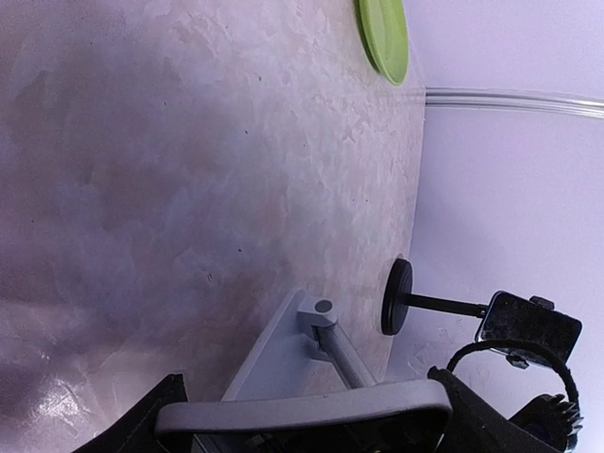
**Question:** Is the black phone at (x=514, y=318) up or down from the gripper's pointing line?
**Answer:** Down.

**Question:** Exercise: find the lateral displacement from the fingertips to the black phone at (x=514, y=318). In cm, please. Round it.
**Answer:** 25 cm right.

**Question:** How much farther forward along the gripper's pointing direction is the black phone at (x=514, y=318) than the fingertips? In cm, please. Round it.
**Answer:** 18 cm.

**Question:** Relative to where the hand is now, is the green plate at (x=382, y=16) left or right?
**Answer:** Right.

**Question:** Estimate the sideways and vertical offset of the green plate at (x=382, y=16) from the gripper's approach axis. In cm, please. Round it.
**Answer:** 9 cm right / 16 cm up.

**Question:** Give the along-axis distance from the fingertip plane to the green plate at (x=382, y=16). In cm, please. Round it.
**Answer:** 32 cm.

